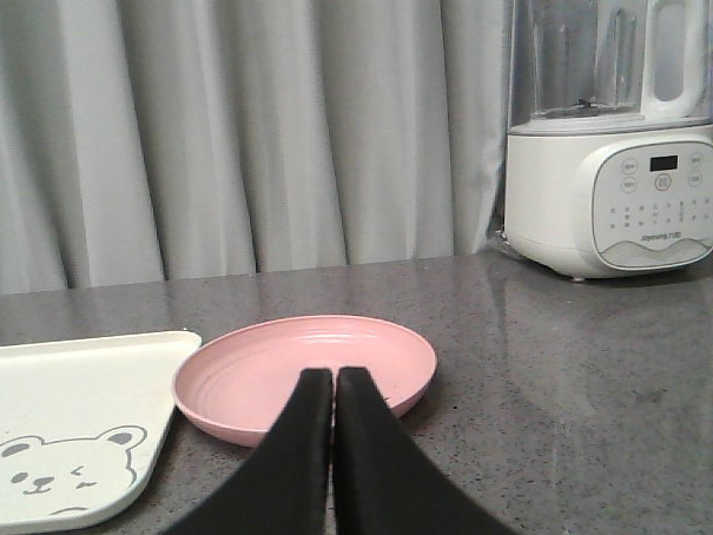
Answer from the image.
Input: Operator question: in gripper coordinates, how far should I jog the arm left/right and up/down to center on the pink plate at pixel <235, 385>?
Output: Move 7.6 centimetres left and 18.2 centimetres down.
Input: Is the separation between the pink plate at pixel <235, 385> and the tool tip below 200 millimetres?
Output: no
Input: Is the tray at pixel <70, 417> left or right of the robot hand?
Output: Left, judging by the image.
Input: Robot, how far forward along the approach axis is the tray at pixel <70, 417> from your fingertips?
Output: Around 26.7 centimetres to go.
